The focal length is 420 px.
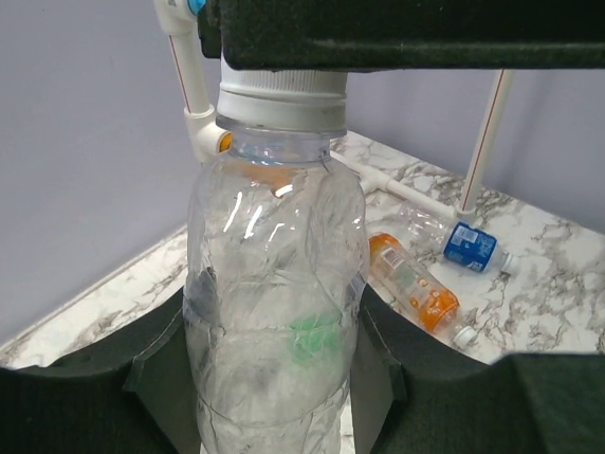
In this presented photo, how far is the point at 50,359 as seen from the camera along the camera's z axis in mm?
601

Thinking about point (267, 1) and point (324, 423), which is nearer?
point (267, 1)

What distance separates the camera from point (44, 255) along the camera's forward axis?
2.026 ft

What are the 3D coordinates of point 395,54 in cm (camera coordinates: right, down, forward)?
(1.5, -2.8, 6.7)

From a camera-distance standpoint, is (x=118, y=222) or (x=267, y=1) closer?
(x=267, y=1)

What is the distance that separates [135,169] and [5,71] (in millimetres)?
228

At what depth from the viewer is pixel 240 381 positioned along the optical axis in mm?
97

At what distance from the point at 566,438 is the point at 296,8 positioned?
6.2 centimetres

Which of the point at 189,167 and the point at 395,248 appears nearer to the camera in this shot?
the point at 395,248

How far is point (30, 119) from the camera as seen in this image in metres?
0.522

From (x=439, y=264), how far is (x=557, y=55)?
67.8cm

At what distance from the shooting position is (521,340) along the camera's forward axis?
0.602 meters

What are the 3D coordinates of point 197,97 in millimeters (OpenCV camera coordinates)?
(-112, -137, 440)

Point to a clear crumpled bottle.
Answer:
[275,309]

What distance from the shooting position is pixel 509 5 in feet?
0.223

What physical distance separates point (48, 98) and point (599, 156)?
2.891 feet

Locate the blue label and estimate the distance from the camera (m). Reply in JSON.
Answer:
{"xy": [471, 246], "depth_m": 0.670}

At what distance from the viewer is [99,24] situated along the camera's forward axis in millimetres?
538

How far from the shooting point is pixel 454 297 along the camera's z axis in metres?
0.590
